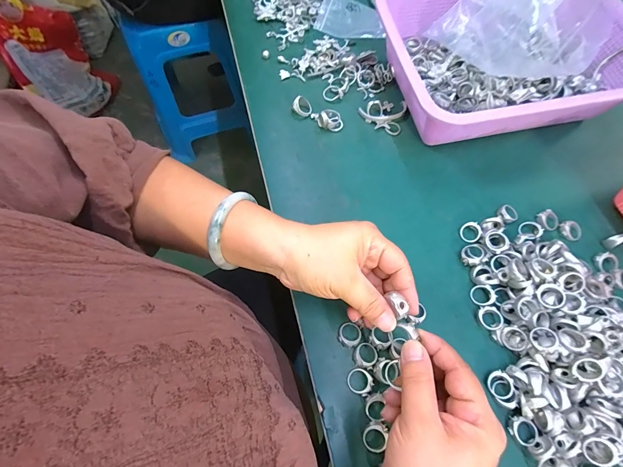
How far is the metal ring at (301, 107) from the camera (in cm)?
40.1
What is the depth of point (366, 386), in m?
0.284
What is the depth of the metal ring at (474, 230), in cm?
34.5
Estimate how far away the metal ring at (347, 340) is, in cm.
30.0
